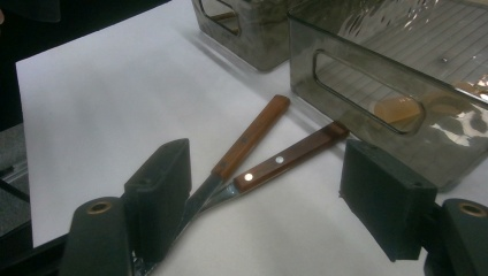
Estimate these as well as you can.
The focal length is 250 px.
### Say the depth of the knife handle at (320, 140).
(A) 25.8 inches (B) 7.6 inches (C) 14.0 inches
(B)

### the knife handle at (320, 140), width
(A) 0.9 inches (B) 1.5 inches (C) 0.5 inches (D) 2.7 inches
(C)

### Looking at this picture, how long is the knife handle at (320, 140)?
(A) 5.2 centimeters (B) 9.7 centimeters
(B)

